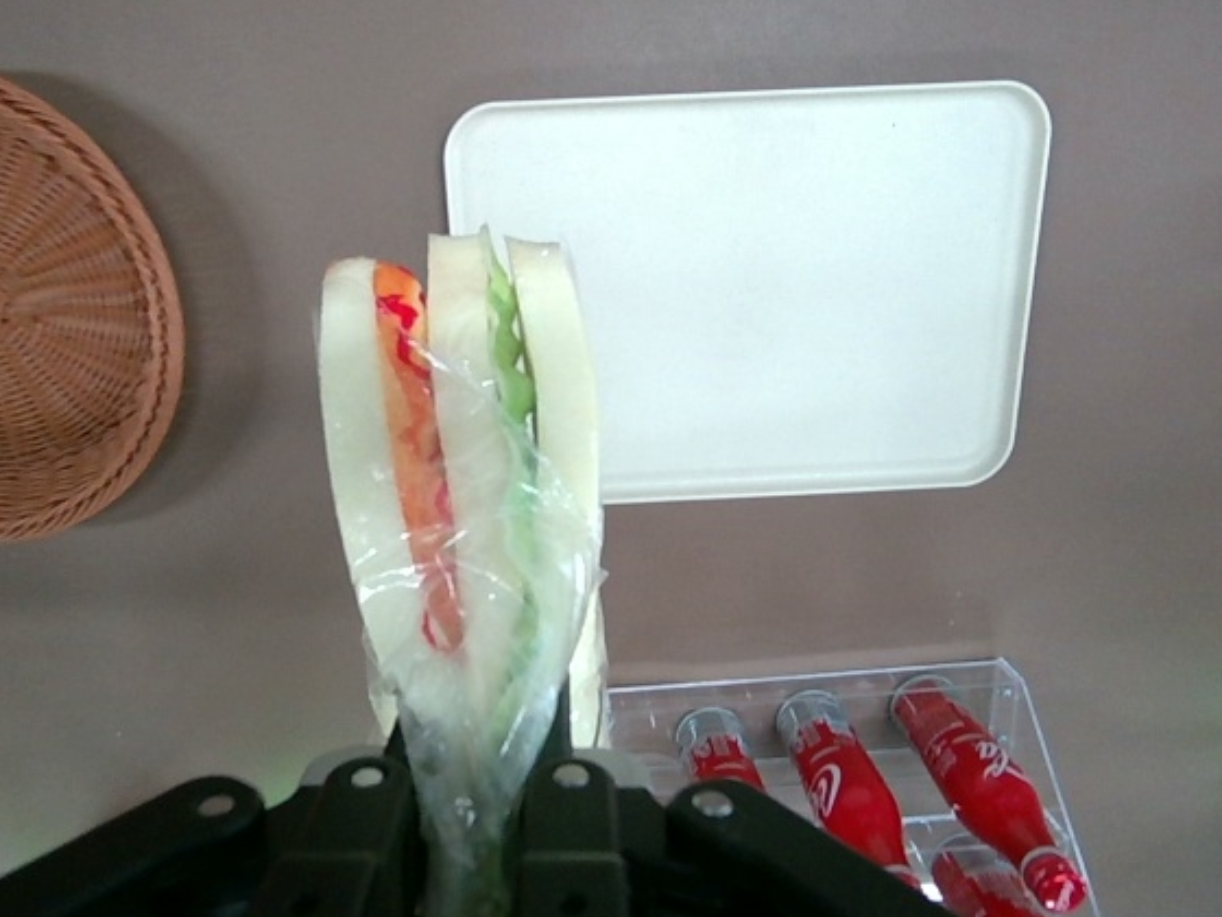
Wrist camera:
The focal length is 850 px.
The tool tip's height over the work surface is 41.8 centimeters.
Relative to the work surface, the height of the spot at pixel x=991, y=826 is 13.5 centimeters.
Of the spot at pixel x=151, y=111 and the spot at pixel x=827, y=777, the spot at pixel x=151, y=111 is lower.
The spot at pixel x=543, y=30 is 0.0 centimeters above the work surface.
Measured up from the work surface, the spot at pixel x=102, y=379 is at 1.6 centimeters.
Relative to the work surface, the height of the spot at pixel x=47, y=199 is 1.6 centimeters.
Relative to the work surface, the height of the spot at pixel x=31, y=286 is 1.6 centimeters.
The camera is 55.9 centimeters above the work surface.
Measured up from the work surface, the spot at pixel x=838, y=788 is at 9.8 centimeters.
